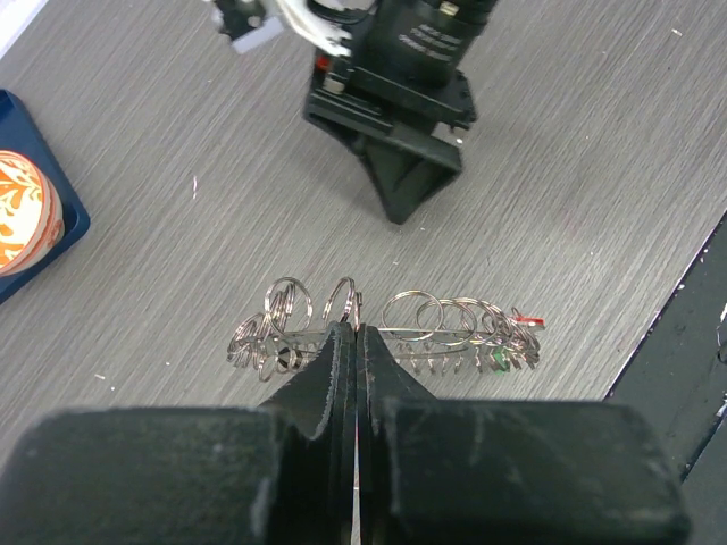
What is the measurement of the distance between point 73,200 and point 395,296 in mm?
323

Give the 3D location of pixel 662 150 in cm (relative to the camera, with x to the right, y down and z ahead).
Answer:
(22.0, -9.2, 32.5)

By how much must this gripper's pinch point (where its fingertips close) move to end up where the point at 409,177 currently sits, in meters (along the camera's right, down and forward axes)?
(0.032, -0.081, 0.138)

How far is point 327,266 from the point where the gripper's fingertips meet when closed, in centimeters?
21.4

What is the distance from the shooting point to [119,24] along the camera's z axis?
18.50 inches

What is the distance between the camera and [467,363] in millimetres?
321

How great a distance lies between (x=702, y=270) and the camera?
30.2cm

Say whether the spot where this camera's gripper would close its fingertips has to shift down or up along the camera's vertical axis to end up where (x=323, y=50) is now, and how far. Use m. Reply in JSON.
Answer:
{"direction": "up", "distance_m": 0.138}

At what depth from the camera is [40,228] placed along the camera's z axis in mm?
369

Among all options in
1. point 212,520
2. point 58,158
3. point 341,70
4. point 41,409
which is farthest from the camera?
point 58,158

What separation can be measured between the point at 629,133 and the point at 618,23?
0.320ft

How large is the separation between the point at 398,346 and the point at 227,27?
0.747 feet

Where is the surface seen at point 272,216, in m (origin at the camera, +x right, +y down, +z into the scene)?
(-0.079, -0.050, 0.381)

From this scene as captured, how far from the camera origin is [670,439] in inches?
11.16

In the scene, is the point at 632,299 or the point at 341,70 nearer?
the point at 341,70

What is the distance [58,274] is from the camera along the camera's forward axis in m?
0.415

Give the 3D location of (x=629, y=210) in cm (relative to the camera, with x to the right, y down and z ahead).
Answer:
(19.2, -4.7, 32.1)

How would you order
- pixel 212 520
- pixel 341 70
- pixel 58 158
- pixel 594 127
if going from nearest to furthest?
pixel 212 520 < pixel 341 70 < pixel 594 127 < pixel 58 158

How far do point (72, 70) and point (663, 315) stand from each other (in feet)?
1.953

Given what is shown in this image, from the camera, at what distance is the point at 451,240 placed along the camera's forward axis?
1.128 ft

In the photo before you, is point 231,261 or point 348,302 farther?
point 231,261

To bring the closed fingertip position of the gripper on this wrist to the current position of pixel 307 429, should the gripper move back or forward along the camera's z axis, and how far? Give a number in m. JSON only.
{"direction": "back", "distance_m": 0.105}

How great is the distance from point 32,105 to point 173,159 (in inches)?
7.76

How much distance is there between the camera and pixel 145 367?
0.375 meters

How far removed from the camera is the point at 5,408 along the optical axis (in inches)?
15.52

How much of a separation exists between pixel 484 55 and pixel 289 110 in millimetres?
175
